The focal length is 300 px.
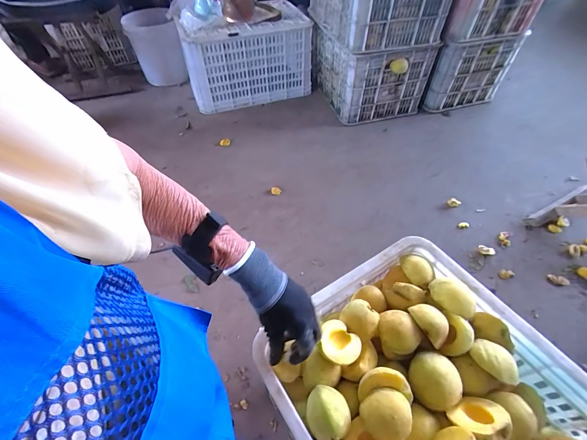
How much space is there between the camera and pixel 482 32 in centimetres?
108.1

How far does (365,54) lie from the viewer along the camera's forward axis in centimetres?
100.9

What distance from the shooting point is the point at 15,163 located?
0.159 metres

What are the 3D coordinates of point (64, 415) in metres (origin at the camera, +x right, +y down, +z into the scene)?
(-0.100, 0.085, 0.130)

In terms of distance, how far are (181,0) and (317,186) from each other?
920 millimetres

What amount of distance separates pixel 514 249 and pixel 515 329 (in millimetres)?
494

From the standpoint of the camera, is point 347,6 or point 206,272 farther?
point 347,6

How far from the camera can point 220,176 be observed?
3.416 ft

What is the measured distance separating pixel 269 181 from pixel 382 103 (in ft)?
1.891

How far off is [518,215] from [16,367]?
3.725 feet

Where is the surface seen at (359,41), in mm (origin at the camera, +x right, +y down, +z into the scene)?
(216, -586, 976)

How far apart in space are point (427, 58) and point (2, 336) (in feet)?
4.365

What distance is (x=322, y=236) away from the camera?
892mm

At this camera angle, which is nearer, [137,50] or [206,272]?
[206,272]

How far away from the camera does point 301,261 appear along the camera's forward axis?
83.3 centimetres

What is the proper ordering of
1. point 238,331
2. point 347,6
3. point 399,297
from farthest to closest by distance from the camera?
point 347,6 → point 238,331 → point 399,297

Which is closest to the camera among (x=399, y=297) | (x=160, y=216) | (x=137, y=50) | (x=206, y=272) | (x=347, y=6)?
(x=160, y=216)

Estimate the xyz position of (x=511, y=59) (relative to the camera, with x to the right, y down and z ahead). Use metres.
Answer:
(0.907, -0.668, 1.236)

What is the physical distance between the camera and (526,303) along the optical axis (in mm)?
750

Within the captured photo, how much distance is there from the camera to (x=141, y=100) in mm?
1333

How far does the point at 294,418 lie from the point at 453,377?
218 mm

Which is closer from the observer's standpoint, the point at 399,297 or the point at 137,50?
the point at 399,297

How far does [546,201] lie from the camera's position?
3.103 feet
